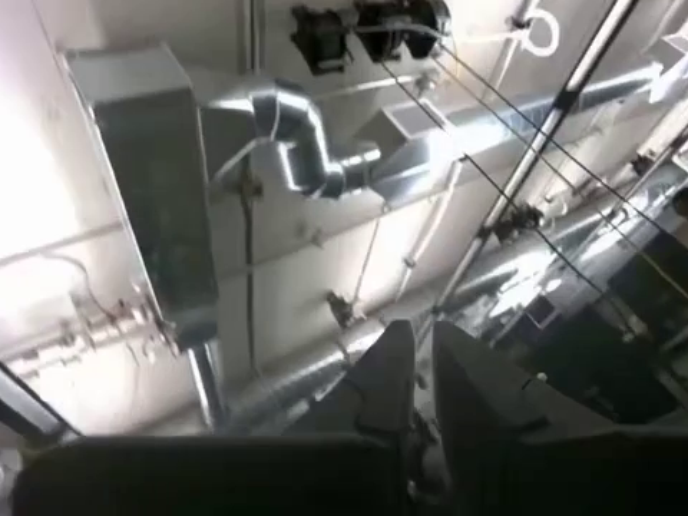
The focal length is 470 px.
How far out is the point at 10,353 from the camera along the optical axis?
2.80m

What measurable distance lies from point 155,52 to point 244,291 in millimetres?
2004

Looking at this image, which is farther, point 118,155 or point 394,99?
point 394,99

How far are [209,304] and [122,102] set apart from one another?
4.642ft

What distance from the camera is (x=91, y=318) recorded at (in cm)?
292.9

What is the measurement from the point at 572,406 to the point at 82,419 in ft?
14.07

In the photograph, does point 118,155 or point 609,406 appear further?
point 609,406

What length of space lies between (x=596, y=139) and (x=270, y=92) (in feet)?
10.49

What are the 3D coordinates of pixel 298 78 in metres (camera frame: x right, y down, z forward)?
(-0.211, -0.860, 2.241)

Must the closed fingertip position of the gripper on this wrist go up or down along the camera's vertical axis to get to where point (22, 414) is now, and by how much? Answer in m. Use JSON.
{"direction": "down", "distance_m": 0.669}

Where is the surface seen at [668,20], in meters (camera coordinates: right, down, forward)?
(2.120, -1.551, 2.850)

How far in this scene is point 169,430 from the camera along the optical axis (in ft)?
14.17

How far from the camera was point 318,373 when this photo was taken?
4925 millimetres

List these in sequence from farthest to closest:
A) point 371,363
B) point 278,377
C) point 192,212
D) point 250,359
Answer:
point 278,377, point 250,359, point 192,212, point 371,363

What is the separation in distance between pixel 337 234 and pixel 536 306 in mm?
3222

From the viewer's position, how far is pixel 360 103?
2.52m

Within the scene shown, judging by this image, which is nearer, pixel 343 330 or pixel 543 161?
pixel 543 161

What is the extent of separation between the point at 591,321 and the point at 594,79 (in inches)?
130.61

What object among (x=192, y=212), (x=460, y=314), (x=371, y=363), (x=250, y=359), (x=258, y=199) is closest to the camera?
(x=371, y=363)

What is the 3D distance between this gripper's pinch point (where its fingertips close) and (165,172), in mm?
1997

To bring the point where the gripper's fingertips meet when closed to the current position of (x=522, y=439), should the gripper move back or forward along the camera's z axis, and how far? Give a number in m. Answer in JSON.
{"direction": "back", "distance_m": 0.049}

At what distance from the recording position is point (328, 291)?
160.83 inches

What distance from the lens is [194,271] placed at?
2.49 metres

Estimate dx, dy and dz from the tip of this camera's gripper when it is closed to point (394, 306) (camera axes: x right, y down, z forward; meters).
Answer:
(0.526, 0.486, 4.762)

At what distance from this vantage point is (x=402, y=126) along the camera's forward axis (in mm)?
2574

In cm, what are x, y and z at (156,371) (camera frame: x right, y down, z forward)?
(-143.8, 88.3, 370.0)

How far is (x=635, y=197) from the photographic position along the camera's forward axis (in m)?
5.00
